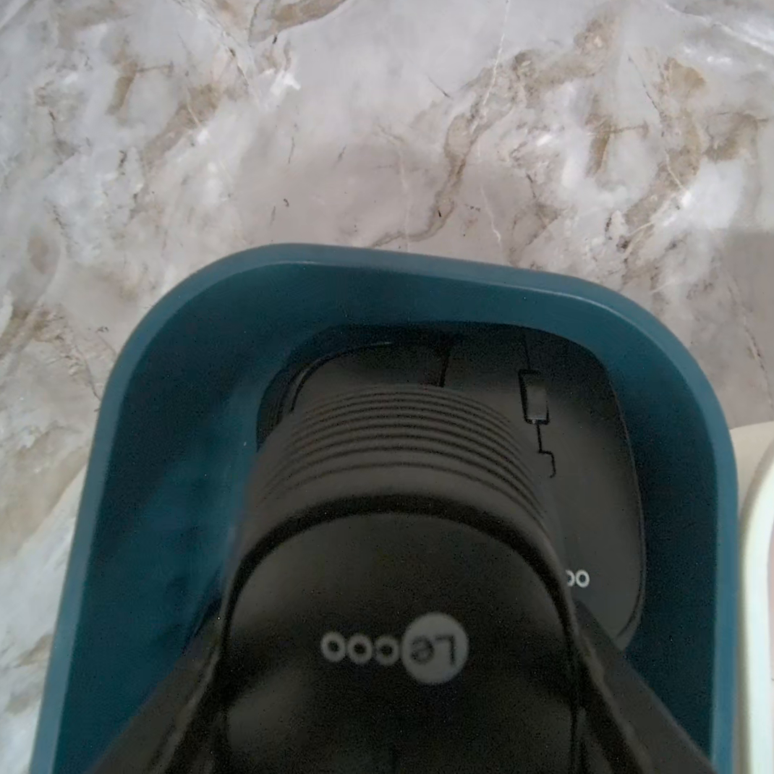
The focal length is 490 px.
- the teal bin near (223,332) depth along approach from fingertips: 7.3 centimeters
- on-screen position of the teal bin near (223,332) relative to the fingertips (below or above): above
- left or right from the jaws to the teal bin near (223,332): left
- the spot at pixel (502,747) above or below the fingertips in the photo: below
